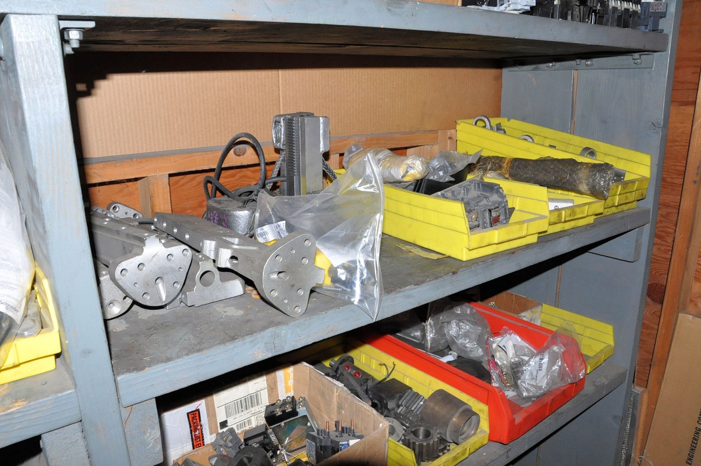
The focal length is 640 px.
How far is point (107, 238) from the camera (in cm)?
92.1
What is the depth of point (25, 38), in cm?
64.7
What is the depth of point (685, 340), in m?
1.69
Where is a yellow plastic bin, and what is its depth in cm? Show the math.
Location: (560, 150)
Edge pixels: (457, 125), (649, 181)
Span in pixels = √((649 − 457)² + (181 − 125)²) = 200 px
Real span ≈ 45.4 cm
Depth = focal length × real span ÷ span in pixels = 640 × 45.4 ÷ 200 = 145.3 cm
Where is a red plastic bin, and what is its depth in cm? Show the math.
Location: (482, 391)
Edge pixels: (364, 334), (560, 405)
Span in pixels = √((560 − 364)² + (405 − 334)²) = 208 px
Real span ≈ 41.5 cm
Depth = focal length × real span ÷ span in pixels = 640 × 41.5 ÷ 208 = 127.7 cm
